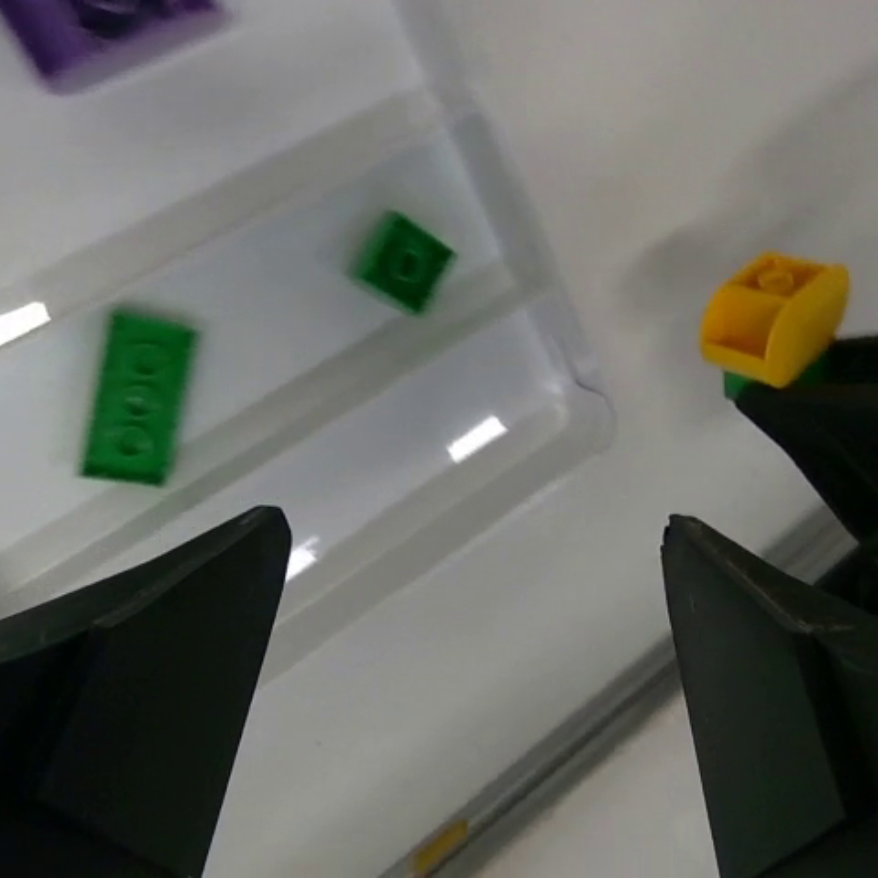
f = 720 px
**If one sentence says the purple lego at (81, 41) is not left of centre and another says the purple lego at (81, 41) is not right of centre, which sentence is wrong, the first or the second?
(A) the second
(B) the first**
B

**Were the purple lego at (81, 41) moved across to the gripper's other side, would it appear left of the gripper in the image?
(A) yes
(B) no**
B

